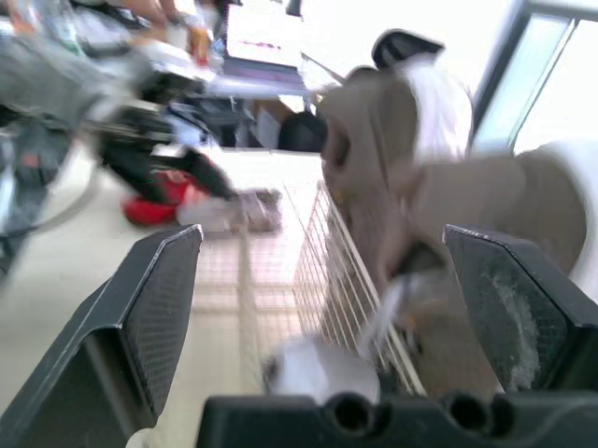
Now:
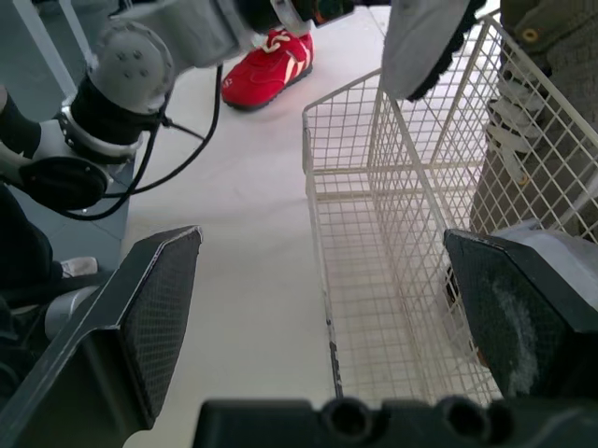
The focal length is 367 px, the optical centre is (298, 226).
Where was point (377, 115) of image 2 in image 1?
[244, 240]
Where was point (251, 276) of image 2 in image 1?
hidden
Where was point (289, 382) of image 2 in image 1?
out of view
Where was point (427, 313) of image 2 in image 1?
hidden
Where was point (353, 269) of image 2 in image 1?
[213, 379]
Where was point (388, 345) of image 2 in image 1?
out of view
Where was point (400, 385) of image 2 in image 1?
out of view
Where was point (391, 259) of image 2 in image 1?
[250, 371]
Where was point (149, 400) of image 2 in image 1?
on the gripper
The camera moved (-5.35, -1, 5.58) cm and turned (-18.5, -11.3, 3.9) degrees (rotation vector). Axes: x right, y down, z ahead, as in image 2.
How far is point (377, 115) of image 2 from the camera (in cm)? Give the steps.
Same point in image 1: (244, 240)
Lens distortion: small
With the camera's turn undone = (244, 240) rotated by (18.5, 11.3, -3.9) degrees = (314, 120)
Shift in x = 314 - 377 = -63 px
Pixels from centre = 314 - 298 = 16 px
Depth = (focal length · move right - pixels from centre · move ahead) / shift = (367 · (-5.35) - 16 · 5.58) / (-63) = (-1963.45 - 89.28) / (-63) = -2052.73 / (-63) = 32.6 cm
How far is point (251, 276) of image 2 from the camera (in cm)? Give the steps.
Same point in image 1: hidden, so can't triangulate
Depth by eye ≈ 33.9 cm
